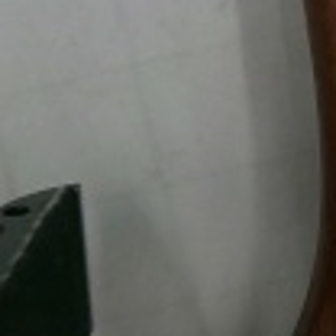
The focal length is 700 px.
Give me the range from the camera to the spot at pixel 282,134. Say it as you would aloud. -> four inches
Let me know the depth of the spot at pixel 14,88. Say it as you would aloud. -> four inches
Has the spot at pixel 324,321 got more than 5 inches of space between it and the camera? Write 1 for yes and 0 for no. -> 0
